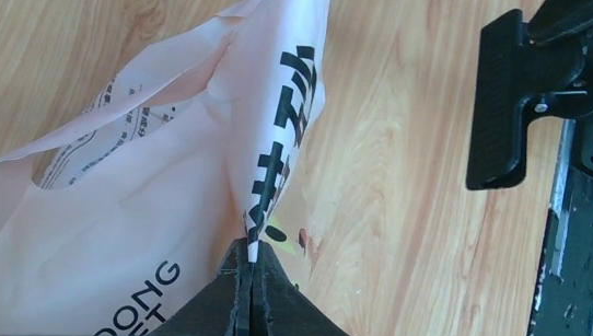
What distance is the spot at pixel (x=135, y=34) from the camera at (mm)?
294 mm.
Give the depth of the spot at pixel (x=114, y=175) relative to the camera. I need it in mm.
176 mm.
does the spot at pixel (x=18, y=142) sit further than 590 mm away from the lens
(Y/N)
N.
